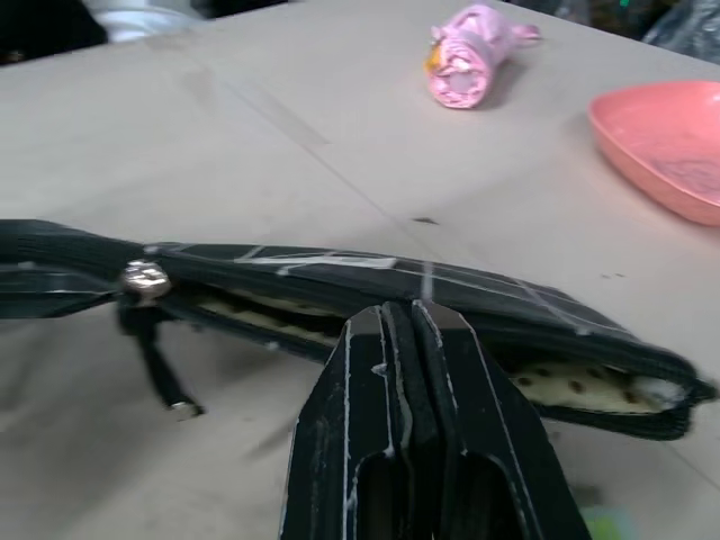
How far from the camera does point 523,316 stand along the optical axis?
11.6cm

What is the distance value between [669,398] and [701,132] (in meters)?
0.306

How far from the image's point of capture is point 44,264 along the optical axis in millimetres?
131

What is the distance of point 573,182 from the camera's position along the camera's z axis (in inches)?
12.04

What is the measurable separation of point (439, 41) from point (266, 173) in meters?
0.186

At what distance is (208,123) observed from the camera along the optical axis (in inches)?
14.86

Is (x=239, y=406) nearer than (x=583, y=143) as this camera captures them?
Yes

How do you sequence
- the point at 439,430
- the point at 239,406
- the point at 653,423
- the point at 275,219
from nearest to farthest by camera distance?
the point at 439,430, the point at 653,423, the point at 239,406, the point at 275,219

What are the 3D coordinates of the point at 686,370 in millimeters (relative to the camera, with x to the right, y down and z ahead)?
(83, 25, 108)

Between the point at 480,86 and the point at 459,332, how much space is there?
1.119 feet

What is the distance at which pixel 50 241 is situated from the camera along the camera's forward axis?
130 mm

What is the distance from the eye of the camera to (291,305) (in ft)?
0.421

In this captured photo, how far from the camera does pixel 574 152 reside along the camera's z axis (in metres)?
0.332

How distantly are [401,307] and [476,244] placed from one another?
0.188 meters

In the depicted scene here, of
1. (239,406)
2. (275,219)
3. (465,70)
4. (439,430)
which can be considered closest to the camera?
(439,430)

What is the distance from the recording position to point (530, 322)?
115mm

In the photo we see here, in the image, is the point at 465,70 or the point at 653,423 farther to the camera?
the point at 465,70

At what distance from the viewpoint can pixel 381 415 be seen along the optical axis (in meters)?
0.060

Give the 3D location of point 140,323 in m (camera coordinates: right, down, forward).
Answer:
(-0.061, 0.015, 0.126)

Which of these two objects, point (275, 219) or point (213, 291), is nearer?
point (213, 291)

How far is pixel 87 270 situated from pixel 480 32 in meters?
0.373

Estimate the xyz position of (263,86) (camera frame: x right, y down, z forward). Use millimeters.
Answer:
(-86, -181, 428)
